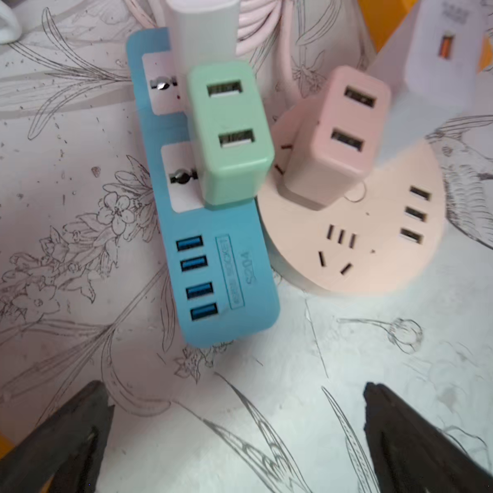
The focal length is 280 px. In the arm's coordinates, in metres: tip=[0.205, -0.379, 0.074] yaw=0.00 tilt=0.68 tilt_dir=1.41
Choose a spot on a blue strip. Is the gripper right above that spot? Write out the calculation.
Blue strip: pixel (228, 272)
Where the gripper would land: (225, 361)
Error right in the picture ~ -0.002 m
Error up in the picture ~ 0.043 m
Picture right, in the arm's axes = (cos(yaw), sin(yaw)) = (cos(0.00), sin(0.00)) = (1.000, 0.000)
Picture up, in the arm's axes = (-sin(yaw), cos(yaw)) = (0.000, 1.000)
Move = error right * picture right + error up * picture up = -0.002 * (1.000, 0.000) + 0.043 * (0.000, 1.000) = (-0.002, 0.043) m
Goal = tip + move = (0.205, -0.379) + (-0.002, 0.043) = (0.203, -0.336) m
Distance to move = sqrt((-0.002)**2 + 0.043**2) = 0.043 m
Lined up (within 0.02 m)? 0.043 >= 0.02, so no
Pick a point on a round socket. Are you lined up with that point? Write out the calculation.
Round socket: pixel (369, 256)
Where the gripper would land: (225, 361)
Error right in the picture ~ 0.072 m
Error up in the picture ~ 0.052 m
Picture right, in the arm's axes = (cos(yaw), sin(yaw)) = (cos(0.00), sin(0.00)) = (1.000, 0.000)
Picture up, in the arm's axes = (-sin(yaw), cos(yaw)) = (0.000, 1.000)
Move = error right * picture right + error up * picture up = 0.072 * (1.000, 0.000) + 0.052 * (0.000, 1.000) = (0.072, 0.052) m
Goal = tip + move = (0.205, -0.379) + (0.072, 0.052) = (0.277, -0.327) m
Distance to move = sqrt(0.072**2 + 0.052**2) = 0.089 m
Lined up (within 0.02 m)? 0.089 >= 0.02, so no
